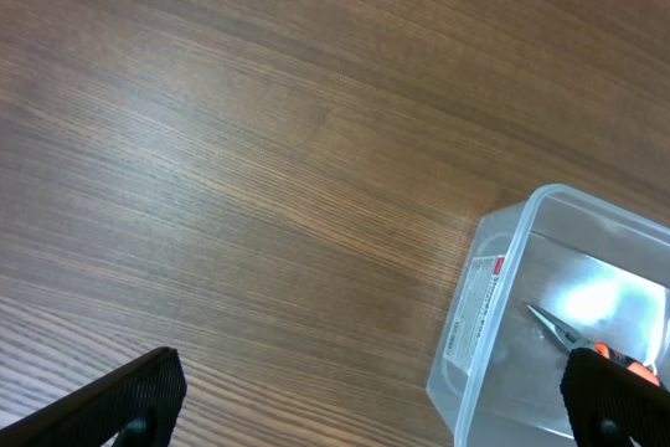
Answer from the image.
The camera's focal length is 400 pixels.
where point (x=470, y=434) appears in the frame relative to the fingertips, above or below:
below
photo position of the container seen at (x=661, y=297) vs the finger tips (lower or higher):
higher
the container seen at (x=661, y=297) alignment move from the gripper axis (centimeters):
right: 27, down: 16
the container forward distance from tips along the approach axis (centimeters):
24
